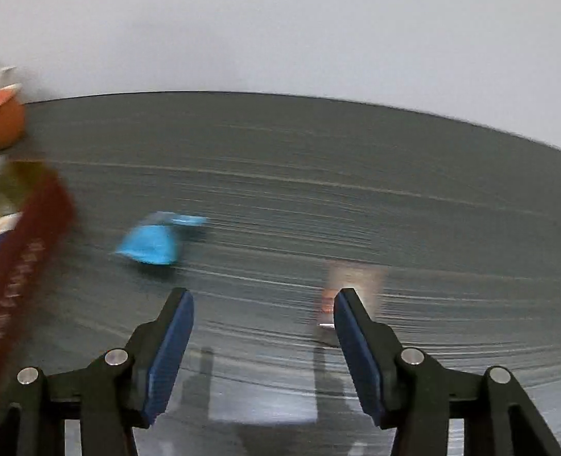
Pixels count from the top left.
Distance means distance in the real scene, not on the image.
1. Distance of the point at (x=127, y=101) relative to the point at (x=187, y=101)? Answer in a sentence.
Measured point to point, the point at (x=187, y=101) and the point at (x=127, y=101) are 3.8 inches apart.
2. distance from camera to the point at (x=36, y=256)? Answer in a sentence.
The distance from the camera to the point at (x=36, y=256) comes out to 7.9 inches.
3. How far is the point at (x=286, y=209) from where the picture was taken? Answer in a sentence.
Measured from the camera, the point at (x=286, y=209) is 9.9 inches away.
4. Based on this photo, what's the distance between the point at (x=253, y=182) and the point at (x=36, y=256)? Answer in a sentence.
The straight-line distance between the point at (x=253, y=182) and the point at (x=36, y=256) is 7.8 inches.
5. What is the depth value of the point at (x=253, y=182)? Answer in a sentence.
Seen from the camera, the point at (x=253, y=182) lies at a depth of 10.6 inches.
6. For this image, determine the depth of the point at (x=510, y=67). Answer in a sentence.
As far as I can tell, the point at (x=510, y=67) is 11.1 inches from the camera.
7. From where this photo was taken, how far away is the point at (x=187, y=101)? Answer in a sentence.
As far as I can tell, the point at (x=187, y=101) is 14.3 inches from the camera.
